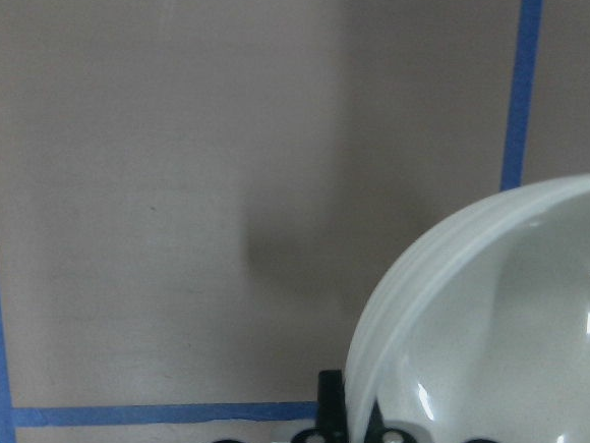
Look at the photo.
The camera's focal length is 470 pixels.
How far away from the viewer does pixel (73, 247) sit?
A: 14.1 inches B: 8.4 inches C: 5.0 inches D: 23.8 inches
B
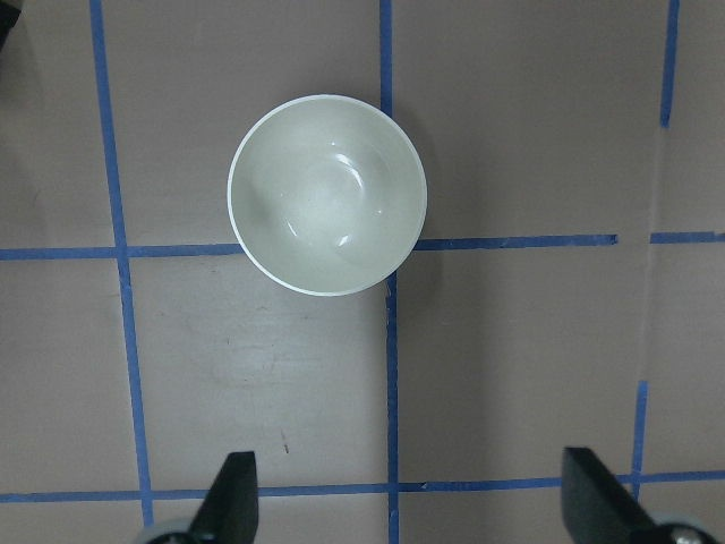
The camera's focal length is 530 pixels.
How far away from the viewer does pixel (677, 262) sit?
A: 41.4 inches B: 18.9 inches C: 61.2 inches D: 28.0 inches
B
